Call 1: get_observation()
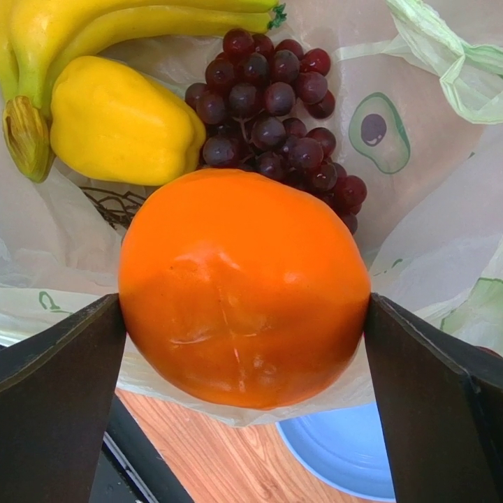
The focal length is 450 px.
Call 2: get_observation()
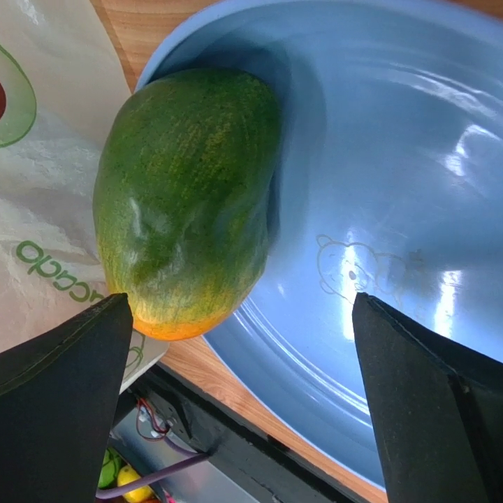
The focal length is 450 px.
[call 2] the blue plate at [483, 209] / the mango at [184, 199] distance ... 8 centimetres
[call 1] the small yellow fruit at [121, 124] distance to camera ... 26 centimetres
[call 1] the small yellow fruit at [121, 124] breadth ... 9 centimetres
